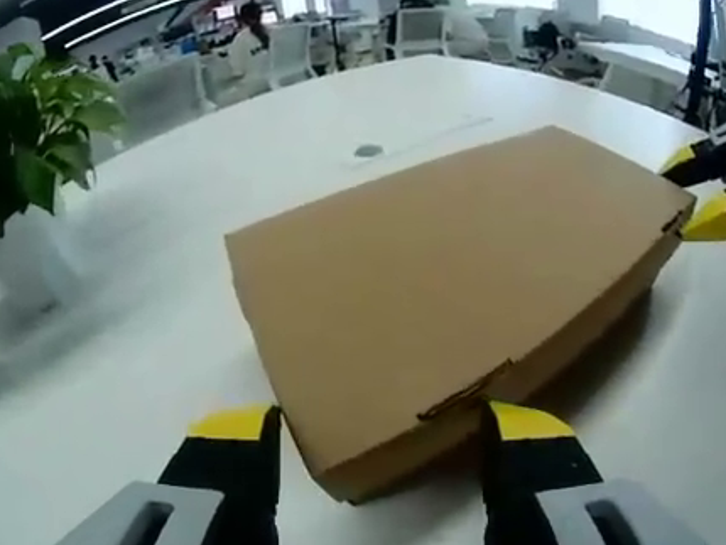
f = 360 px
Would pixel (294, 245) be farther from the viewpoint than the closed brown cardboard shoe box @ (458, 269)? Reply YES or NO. YES
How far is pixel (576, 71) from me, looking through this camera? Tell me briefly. Looks like 135.0 in.
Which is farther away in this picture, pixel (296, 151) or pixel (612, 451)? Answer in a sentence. Pixel (296, 151) is further away.
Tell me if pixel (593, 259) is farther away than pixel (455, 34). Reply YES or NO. NO
